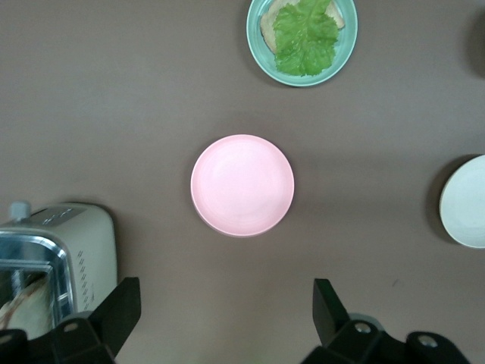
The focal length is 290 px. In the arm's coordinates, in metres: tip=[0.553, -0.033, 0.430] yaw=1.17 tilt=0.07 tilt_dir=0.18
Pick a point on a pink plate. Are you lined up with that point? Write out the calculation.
Pink plate: at (241, 183)
Going straight down, the gripper lands at: (231, 186)
Error right in the image: about 0.020 m
Error up in the image: about 0.005 m
Image right, in the arm's axes = (cos(yaw), sin(yaw)) = (cos(1.17), sin(1.17)) = (0.390, 0.921)
Image up, in the arm's axes = (-sin(yaw), cos(yaw)) = (-0.921, 0.390)
Move = error right * image right + error up * image up = 0.020 * (0.390, 0.921) + 0.005 * (-0.921, 0.390) = (0.003, 0.020) m
New position = tip + move = (0.553, -0.033) + (0.003, 0.020) = (0.556, -0.013) m
Distance to move = sqrt(0.003^2 + 0.020^2) = 0.02022 m
Lined up (within 0.02 m)? 0.02022 >= 0.02, so no
